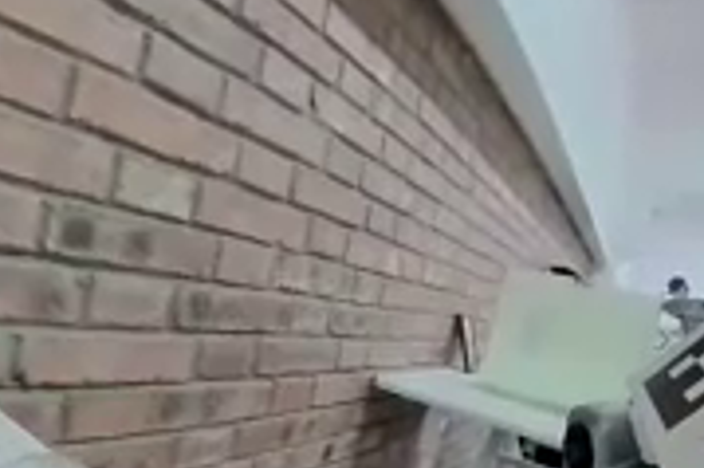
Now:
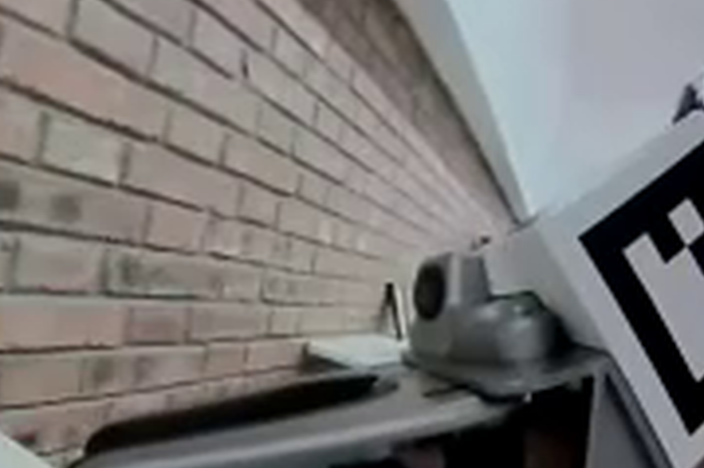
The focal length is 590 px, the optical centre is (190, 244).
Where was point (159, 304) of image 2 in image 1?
[228, 339]
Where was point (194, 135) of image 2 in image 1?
[263, 171]
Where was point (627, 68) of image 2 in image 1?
[693, 89]
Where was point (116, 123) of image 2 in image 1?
[186, 161]
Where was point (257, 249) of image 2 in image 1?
[325, 283]
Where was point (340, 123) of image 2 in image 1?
[407, 154]
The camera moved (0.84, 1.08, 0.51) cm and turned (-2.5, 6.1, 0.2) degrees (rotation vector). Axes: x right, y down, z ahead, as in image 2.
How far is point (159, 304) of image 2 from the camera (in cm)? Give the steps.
Same point in image 1: (228, 339)
Lens distortion: small
Without the rotation = (228, 339) rotated by (2.5, -6.1, -0.2) degrees = (165, 313)
Disparity in y = 313 − 304 = 9 px, too small to triangulate
Estimated depth ≈ 71.8 cm
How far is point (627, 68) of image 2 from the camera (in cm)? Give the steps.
Same point in image 1: (693, 89)
Lens distortion: too large to triangulate
Estimated depth ≈ 273.4 cm
